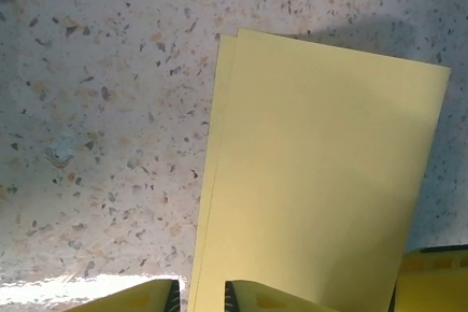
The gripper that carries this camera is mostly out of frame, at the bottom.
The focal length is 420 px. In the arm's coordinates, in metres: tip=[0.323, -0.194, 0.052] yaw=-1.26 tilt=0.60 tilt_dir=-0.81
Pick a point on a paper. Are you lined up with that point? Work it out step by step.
Paper: at (322, 130)
Going straight down, the gripper lands at: (131, 231)
Offset right in the image ≈ 0.070 m
Offset up in the image ≈ 0.026 m
Image right, in the arm's axes = (cos(yaw), sin(yaw)) = (cos(-1.26), sin(-1.26)) = (0.306, -0.952)
Image up, in the arm's axes = (-sin(yaw), cos(yaw)) = (0.952, 0.306)
Move = offset right · image right + offset up · image up = 0.070 · (0.306, -0.952) + 0.026 · (0.952, 0.306) = (0.046, -0.059) m
Target = tip + move = (0.323, -0.194) + (0.046, -0.059) = (0.369, -0.253) m
Distance to move = √(0.046² + (-0.059)²) = 0.075 m
Lined up (within 0.02 m)? 0.075 ≥ 0.02, so no
